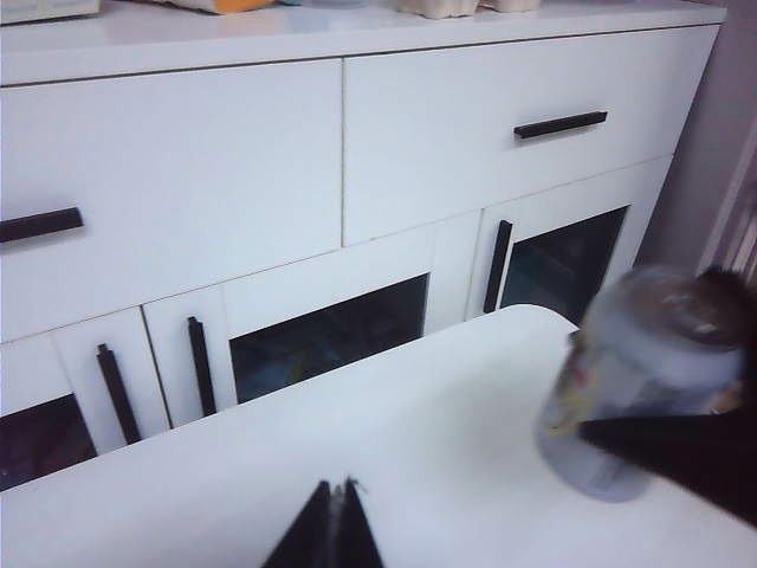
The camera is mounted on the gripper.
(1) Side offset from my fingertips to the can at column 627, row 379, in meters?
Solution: 0.109 meters to the right
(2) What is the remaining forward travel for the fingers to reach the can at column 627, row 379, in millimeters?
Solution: ~117 millimeters
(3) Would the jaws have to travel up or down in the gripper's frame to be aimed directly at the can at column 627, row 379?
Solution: down
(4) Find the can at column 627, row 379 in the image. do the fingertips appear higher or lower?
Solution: lower
